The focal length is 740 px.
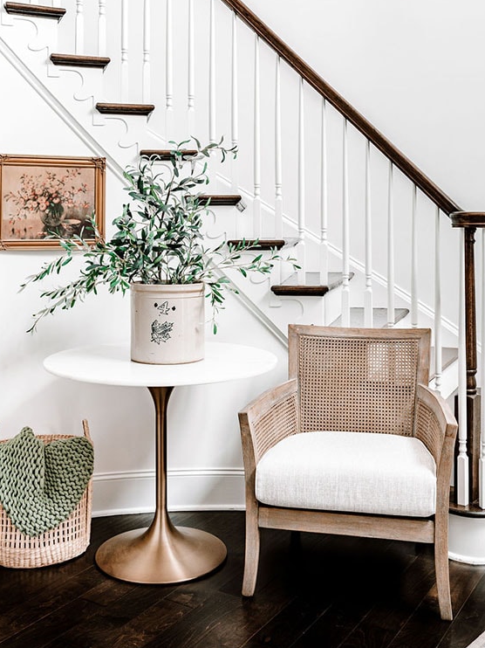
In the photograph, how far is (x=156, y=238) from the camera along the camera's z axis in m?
2.45

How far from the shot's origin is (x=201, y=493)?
3.18 meters

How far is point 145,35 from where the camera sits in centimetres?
295

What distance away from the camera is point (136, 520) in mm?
3054

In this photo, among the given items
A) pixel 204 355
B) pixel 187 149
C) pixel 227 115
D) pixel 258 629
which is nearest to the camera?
pixel 258 629

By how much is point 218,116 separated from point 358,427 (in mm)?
1908

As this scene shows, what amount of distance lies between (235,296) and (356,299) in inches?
36.9

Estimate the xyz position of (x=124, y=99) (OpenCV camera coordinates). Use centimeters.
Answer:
(-48, -91, 295)

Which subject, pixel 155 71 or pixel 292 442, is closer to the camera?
pixel 292 442

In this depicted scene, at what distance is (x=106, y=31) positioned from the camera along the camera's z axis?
3.80 meters

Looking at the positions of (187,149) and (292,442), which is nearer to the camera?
(292,442)

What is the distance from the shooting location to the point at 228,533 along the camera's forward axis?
294 cm

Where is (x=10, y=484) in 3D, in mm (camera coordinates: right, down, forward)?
(-816, 560, 2613)

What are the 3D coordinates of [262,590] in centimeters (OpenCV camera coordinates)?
(7, 87, 247)

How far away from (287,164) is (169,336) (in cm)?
177

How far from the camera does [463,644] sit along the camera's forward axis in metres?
2.14

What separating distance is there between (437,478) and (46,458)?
54.1 inches

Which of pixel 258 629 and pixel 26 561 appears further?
pixel 26 561

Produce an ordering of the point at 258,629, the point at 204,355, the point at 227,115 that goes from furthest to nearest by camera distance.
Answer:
the point at 227,115
the point at 204,355
the point at 258,629

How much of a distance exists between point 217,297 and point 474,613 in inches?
51.4

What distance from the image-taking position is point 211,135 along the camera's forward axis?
3014 mm

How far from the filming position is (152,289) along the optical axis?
2461 millimetres

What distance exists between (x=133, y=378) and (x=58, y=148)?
113cm
